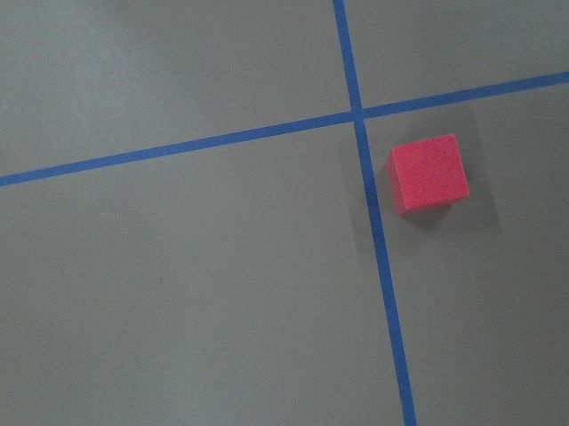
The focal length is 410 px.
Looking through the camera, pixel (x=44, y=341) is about 40.7 centimetres away.
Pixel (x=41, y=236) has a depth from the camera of 42.0 centimetres.
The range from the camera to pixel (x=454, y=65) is 37.7 centimetres.
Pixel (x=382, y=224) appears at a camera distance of 37.2 centimetres.
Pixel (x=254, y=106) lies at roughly 40.1 centimetres from the camera.
